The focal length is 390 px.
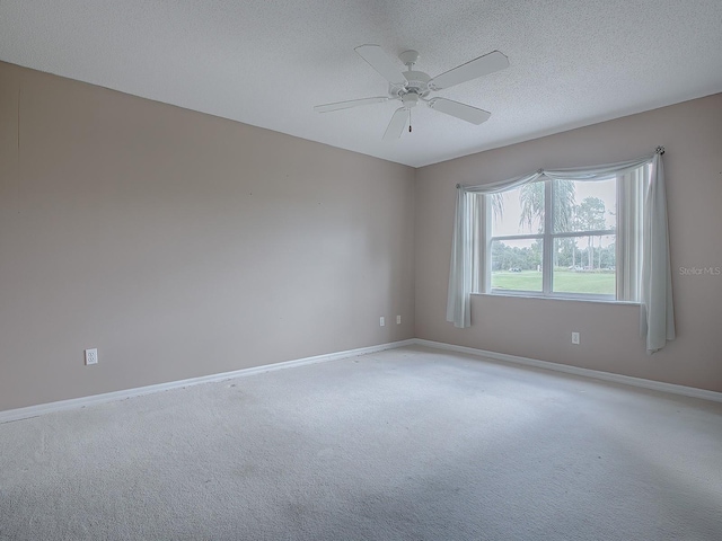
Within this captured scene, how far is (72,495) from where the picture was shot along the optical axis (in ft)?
6.06

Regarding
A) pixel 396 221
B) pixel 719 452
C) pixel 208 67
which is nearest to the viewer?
pixel 719 452

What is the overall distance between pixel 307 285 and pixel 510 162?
2775 mm

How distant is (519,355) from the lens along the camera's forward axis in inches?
176

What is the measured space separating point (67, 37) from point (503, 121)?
3544 mm

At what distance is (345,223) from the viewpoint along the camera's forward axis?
4.78 meters

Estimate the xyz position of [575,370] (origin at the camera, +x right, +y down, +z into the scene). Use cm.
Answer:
(222, 103, 400)

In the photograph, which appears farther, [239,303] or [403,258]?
[403,258]

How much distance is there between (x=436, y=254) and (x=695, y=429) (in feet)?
10.6

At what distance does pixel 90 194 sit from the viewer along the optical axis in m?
3.07

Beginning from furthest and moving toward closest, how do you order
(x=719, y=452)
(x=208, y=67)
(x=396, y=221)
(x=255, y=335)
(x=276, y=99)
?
(x=396, y=221)
(x=255, y=335)
(x=276, y=99)
(x=208, y=67)
(x=719, y=452)

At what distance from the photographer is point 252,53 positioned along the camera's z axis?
2.62 meters

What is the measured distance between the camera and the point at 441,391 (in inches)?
134

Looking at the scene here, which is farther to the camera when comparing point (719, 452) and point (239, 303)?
point (239, 303)

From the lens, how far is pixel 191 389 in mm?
3438

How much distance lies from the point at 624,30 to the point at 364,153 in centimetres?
304

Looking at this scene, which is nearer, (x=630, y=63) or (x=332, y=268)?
(x=630, y=63)

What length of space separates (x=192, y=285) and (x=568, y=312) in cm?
379

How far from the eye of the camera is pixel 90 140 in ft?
10.1

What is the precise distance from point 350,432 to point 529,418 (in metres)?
1.31

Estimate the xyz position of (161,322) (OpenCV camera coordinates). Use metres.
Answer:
(-1.75, 0.46, 3.40)

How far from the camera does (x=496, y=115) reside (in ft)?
12.1

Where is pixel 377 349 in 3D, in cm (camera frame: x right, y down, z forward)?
(22, 105, 509)
